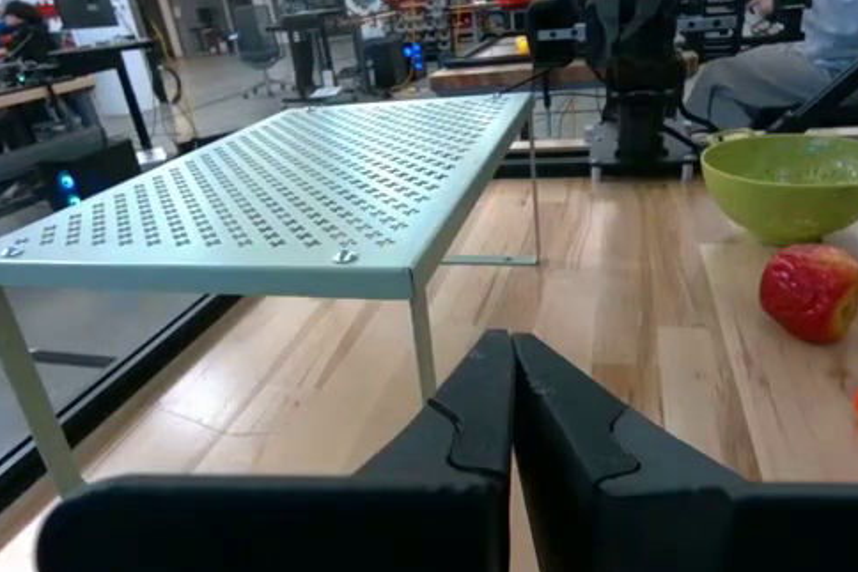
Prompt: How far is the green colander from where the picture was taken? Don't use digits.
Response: Four hundred forty-five millimetres

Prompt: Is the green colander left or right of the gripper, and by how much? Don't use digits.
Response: Right two hundred forty-one millimetres

